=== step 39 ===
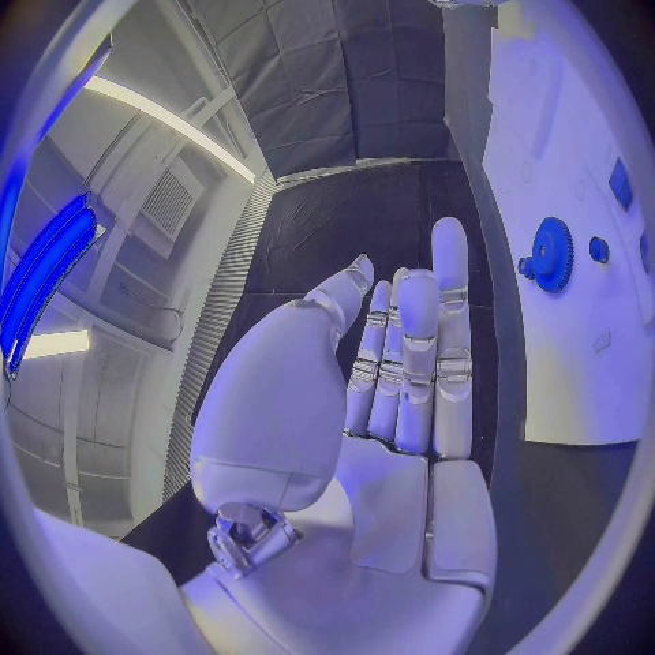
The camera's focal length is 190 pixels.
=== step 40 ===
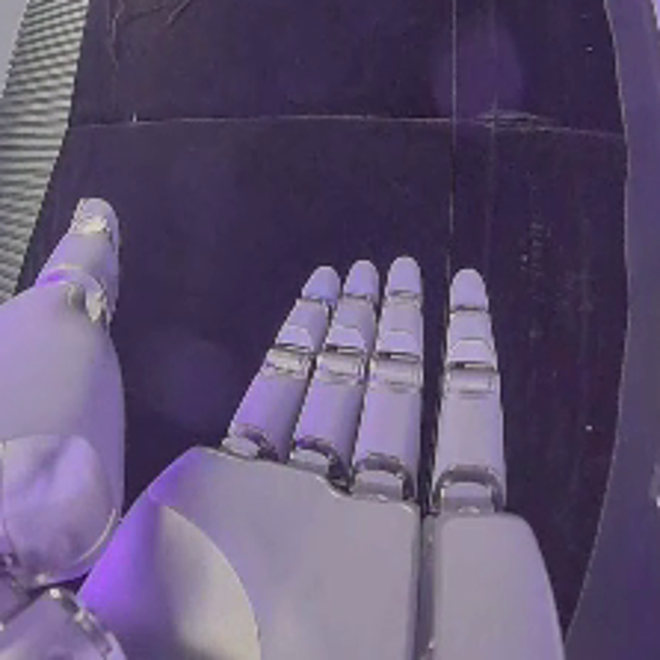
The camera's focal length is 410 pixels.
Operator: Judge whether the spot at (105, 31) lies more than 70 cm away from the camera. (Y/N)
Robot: Y
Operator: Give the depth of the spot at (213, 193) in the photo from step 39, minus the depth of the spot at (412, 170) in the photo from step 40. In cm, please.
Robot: 104.7 cm
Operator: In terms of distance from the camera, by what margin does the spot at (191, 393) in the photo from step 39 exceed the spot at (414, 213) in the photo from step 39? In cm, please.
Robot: about 20.9 cm
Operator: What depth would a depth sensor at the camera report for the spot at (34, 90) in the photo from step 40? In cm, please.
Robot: about 94.5 cm
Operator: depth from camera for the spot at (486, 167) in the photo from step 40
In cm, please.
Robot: about 69.7 cm
